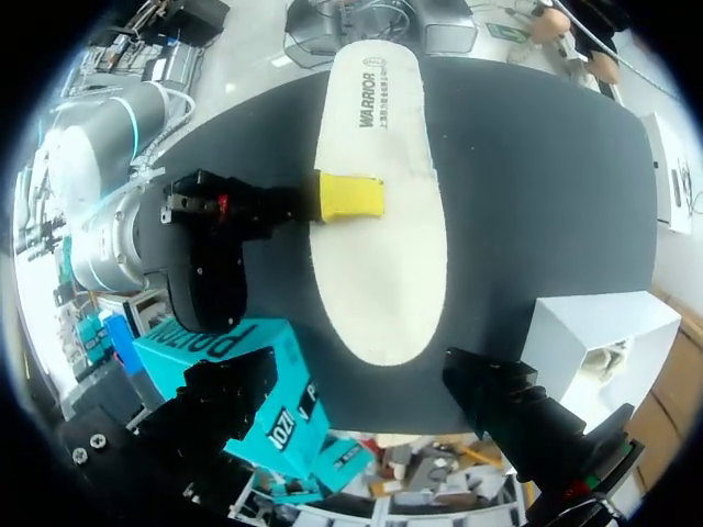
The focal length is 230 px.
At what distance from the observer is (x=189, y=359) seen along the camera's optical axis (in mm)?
263

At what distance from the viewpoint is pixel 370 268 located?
140mm

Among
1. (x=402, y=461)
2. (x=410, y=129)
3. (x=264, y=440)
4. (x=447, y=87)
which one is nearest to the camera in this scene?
(x=410, y=129)

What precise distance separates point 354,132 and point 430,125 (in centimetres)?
17.9

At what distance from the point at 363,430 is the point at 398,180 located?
508 millimetres

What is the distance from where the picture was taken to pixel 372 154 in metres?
0.130

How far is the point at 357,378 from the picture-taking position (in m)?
0.380

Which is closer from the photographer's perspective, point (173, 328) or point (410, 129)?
point (410, 129)

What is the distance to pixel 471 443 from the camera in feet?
4.231

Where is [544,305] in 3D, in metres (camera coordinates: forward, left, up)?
(0.253, -0.267, -0.051)

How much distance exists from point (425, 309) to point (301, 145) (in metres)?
0.276

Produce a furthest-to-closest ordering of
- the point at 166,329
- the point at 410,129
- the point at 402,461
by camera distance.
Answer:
the point at 402,461, the point at 166,329, the point at 410,129

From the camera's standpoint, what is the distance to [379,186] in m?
0.129

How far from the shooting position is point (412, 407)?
37.9 centimetres

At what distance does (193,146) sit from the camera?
12.64 inches

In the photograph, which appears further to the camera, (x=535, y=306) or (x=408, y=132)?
(x=535, y=306)

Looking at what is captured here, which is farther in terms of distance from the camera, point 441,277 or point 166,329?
point 166,329

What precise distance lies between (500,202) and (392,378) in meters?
0.321

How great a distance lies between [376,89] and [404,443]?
5.164 feet

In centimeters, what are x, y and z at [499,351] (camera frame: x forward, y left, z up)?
(31.1, -22.9, -13.2)

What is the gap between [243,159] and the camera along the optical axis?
309mm

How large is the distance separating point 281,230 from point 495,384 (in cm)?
32.7

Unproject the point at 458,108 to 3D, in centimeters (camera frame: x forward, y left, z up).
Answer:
(22.8, -13.1, 21.2)
